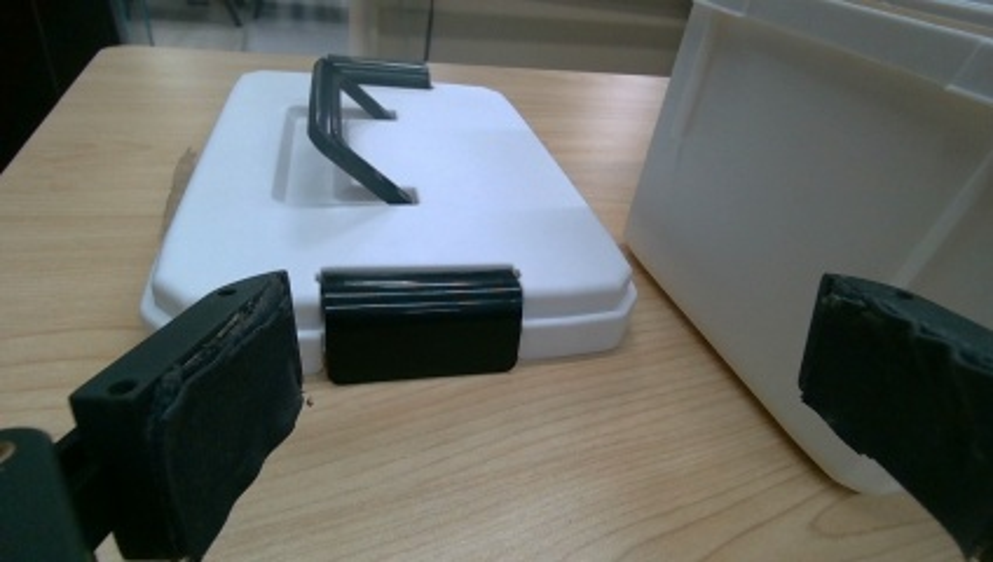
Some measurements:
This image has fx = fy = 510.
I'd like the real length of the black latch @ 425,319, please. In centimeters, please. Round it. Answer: 6 cm.
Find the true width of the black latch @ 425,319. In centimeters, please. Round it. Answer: 4 cm.
